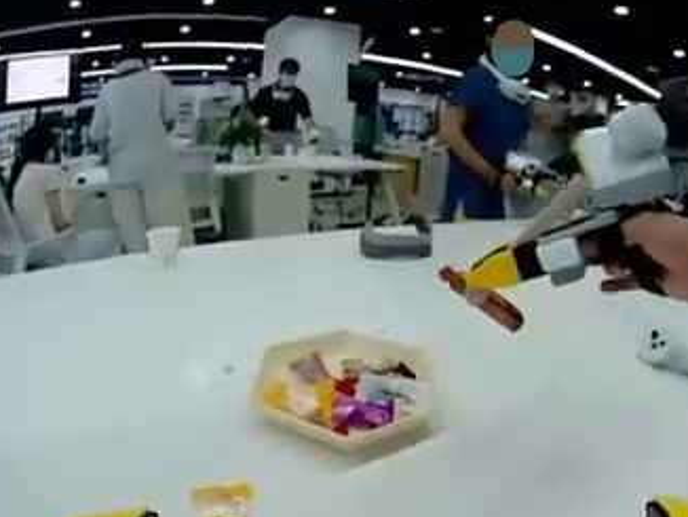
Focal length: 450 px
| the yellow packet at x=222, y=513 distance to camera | 0.29 meters. |
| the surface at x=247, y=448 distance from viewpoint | 0.40 meters. |
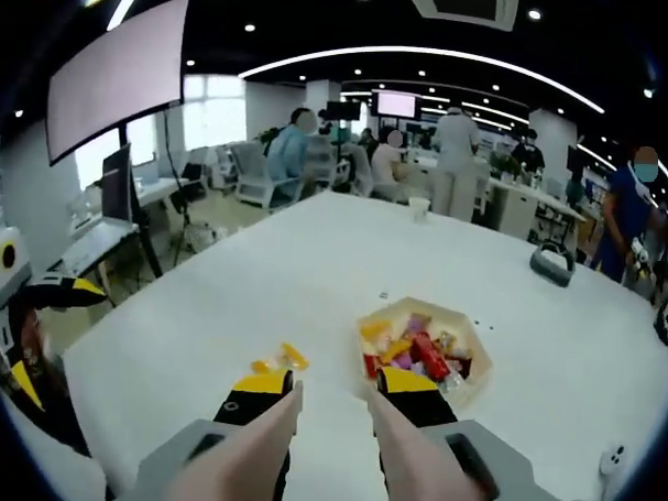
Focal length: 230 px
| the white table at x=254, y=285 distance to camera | 0.46 meters. |
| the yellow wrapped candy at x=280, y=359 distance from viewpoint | 0.30 meters. |
